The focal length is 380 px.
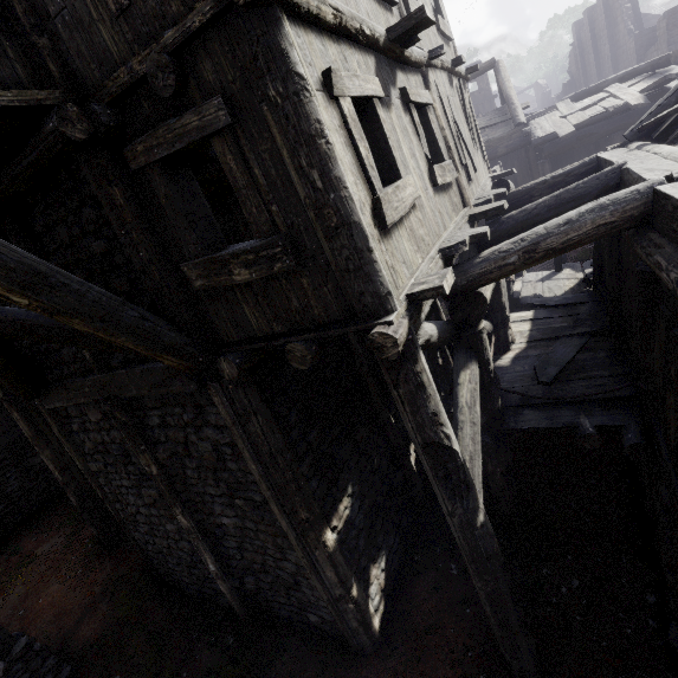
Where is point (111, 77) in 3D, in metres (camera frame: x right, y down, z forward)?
(-2.04, -2.36, 3.36)

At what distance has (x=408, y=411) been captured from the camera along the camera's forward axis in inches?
147

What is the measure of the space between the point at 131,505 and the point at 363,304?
6858mm

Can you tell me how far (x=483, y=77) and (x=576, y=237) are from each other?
34853mm

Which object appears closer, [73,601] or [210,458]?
[210,458]

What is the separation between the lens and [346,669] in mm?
6016

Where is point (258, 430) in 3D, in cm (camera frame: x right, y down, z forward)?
(-99, 112, 474)

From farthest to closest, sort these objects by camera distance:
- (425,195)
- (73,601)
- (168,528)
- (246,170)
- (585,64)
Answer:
(585,64)
(73,601)
(168,528)
(425,195)
(246,170)

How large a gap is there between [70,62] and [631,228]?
593cm

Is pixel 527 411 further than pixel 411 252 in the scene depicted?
Yes

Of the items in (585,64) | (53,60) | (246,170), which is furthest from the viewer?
(585,64)

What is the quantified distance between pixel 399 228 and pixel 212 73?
2202 mm

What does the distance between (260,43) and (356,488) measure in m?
5.85

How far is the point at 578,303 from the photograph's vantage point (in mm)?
8517

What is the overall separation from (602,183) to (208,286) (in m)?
5.88

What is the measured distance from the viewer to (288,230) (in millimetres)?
3443

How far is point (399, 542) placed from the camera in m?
7.12

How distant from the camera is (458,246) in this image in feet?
15.8

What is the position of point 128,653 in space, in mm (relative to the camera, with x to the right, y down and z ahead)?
(-3969, 5915, 7410)

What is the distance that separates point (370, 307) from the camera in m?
3.41

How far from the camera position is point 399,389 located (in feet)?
12.1

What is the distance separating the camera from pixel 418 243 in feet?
14.6

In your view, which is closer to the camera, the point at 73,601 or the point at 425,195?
the point at 425,195
